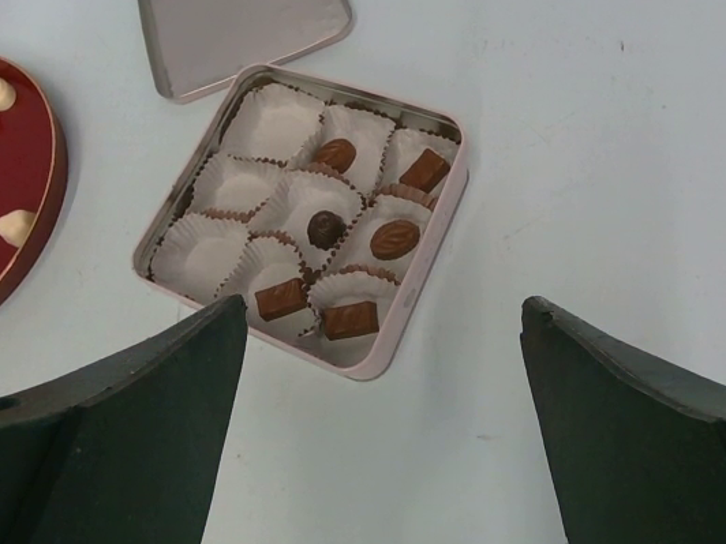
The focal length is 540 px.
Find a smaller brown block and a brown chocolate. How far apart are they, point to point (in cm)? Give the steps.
Smaller brown block: pixel (280, 300), depth ≈ 36.1 cm
Brown chocolate: pixel (426, 173), depth ≈ 37.5 cm
Offset across the image ≈ 13.3 cm
Depth offset = 37.5 − 36.1 = 1.4 cm
Distance = √(offset across the image² + depth offset²) = √(13.3² + 1.4²) = 13.4 cm
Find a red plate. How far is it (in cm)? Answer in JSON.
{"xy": [7, 167], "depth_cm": 47.0}
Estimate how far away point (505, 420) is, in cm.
33.4
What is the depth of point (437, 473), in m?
0.330
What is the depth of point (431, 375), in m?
0.351
